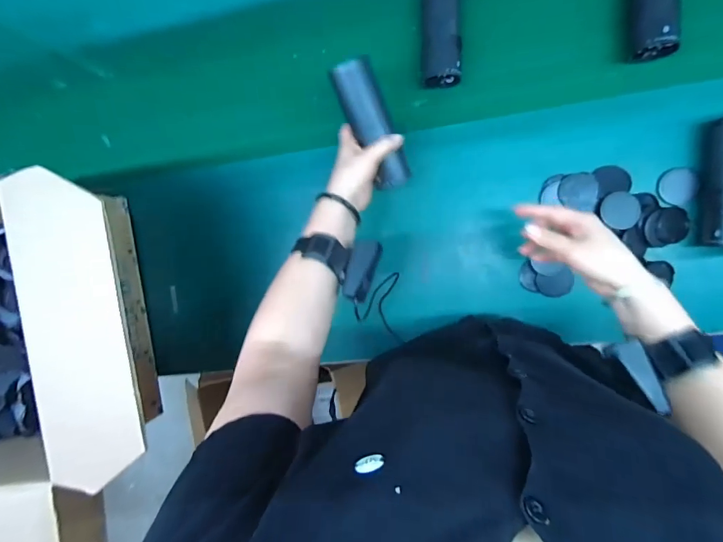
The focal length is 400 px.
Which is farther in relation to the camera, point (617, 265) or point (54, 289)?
point (54, 289)

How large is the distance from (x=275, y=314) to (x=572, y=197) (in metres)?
0.44

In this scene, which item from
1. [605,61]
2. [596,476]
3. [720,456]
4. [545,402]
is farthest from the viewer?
[605,61]

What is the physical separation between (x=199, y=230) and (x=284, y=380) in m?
0.44

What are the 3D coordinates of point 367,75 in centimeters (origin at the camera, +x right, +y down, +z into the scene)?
(0.8, -24.4, 49.5)

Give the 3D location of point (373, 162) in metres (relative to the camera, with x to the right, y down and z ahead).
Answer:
(0.015, -0.136, 0.496)

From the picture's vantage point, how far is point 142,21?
1.25m

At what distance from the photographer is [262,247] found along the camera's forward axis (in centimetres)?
80.0

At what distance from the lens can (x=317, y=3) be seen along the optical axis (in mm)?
1170

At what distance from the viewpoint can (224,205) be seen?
0.74 m

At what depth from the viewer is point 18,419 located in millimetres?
686

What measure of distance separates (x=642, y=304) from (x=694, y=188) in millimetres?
281

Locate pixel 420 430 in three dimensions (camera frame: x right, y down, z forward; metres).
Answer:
(0.037, 0.100, 0.248)

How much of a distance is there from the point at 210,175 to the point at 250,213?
0.10m

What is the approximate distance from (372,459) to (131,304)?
57.5 cm

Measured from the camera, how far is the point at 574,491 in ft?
0.67

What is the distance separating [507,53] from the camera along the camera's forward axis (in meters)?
0.60

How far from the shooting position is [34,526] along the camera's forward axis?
70.5 cm

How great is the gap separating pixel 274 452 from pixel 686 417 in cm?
35.9

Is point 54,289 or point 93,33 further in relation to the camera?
point 93,33

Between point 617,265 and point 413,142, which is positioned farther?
point 413,142

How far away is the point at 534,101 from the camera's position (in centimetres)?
61.1

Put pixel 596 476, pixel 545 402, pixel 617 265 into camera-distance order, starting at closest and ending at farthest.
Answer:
1. pixel 596 476
2. pixel 545 402
3. pixel 617 265
